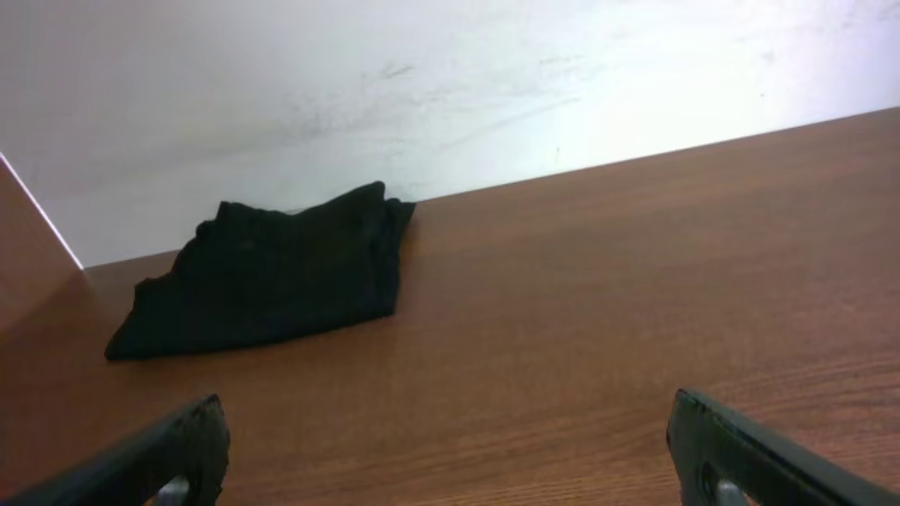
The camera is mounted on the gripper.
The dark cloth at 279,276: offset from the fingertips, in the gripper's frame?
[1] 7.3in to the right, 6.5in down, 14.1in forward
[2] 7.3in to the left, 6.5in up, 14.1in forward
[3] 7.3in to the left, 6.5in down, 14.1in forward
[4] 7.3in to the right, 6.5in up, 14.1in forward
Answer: 3
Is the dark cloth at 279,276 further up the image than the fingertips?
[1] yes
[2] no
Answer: 1
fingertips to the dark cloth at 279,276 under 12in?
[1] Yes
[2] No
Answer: 2
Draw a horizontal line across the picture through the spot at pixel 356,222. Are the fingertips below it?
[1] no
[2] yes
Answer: 2
